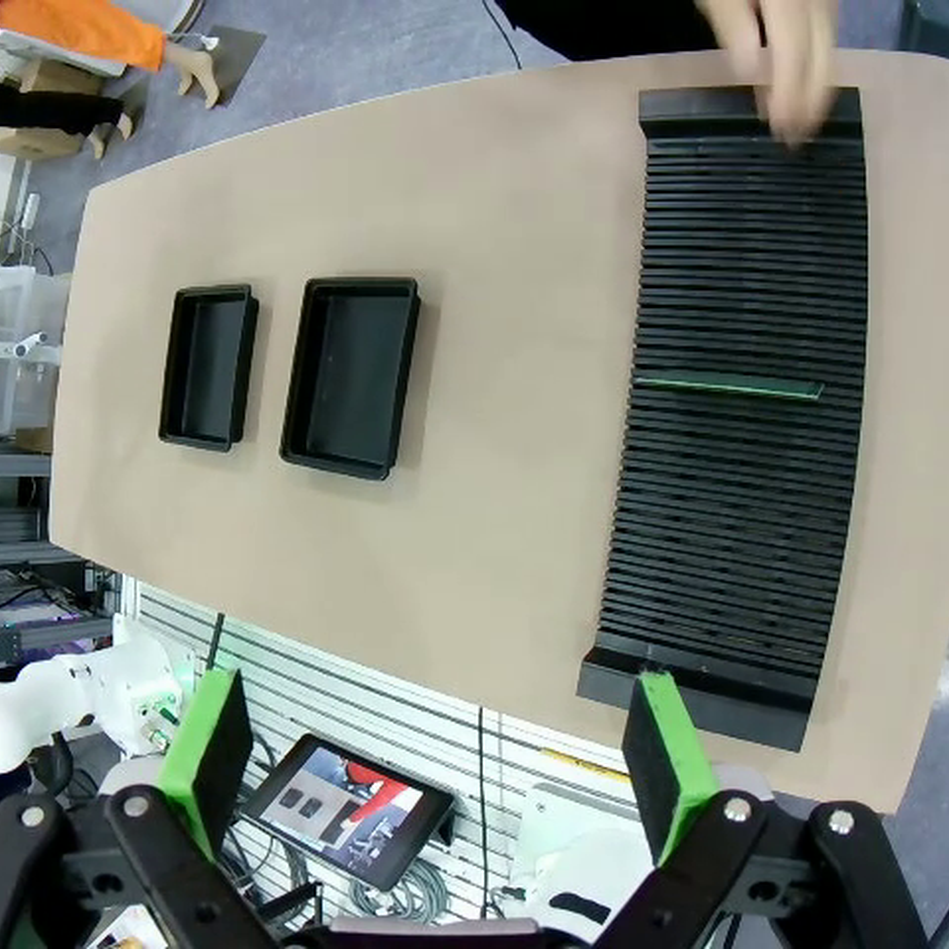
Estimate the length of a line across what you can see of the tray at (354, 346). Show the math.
Actual span: about 18.9 cm
Edges: (335, 472), (364, 280)
Span in pixels = sqrt((364 - 335)^2 + (472 - 280)^2) = 194 px
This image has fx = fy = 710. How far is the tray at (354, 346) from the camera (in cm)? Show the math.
Distance from the camera = focal length * actual span / span in pixels = 710 * 18.9 / 194 = 69.2 cm
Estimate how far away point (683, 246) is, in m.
0.495
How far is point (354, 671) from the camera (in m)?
0.879
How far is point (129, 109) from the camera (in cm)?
250.0
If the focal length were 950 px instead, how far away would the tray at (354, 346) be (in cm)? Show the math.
Distance from the camera = focal length * actual span / span in pixels = 950 * 18.9 / 194 = 92.6 cm
